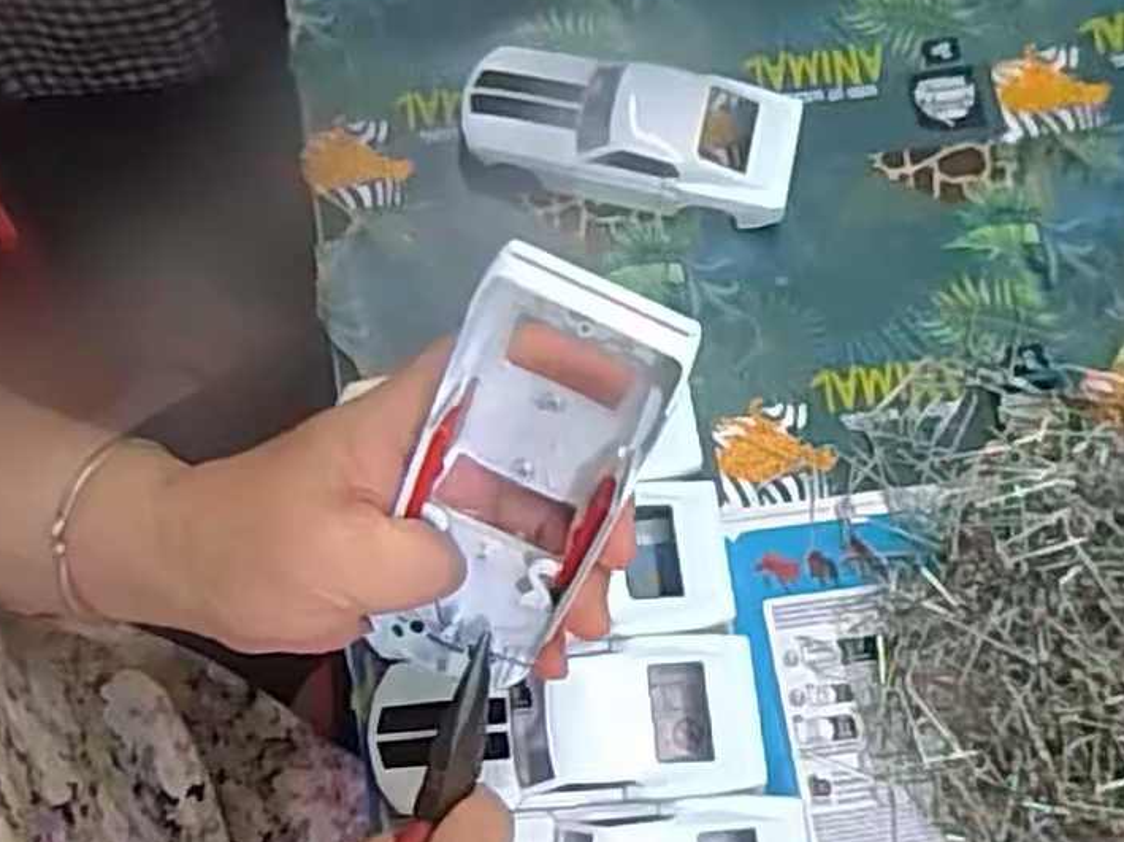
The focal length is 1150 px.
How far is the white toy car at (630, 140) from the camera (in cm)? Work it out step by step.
Edge pixels: (460, 99), (795, 163)
Real span ~ 13.6 cm
Apparent span = sqrt((795 - 460)**2 + (163 - 99)**2) = 341 px
Distance = focal length * real span / apparent span = 1150 * 13.6 / 341 = 45.9 cm
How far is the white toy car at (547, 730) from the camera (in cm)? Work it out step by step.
Edge pixels: (368, 738), (758, 710)
Real span ~ 13.4 cm
Apparent span = sqrt((758 - 368)**2 + (738 - 710)**2) = 391 px
Distance = focal length * real span / apparent span = 1150 * 13.4 / 391 = 39.4 cm
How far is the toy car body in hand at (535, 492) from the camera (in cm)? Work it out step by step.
Edge pixels: (606, 280), (431, 667)
Real span ~ 11.3 cm
Apparent span = sqrt((606 - 431)**2 + (667 - 280)**2) = 425 px
Distance = focal length * real span / apparent span = 1150 * 11.3 / 425 = 30.6 cm
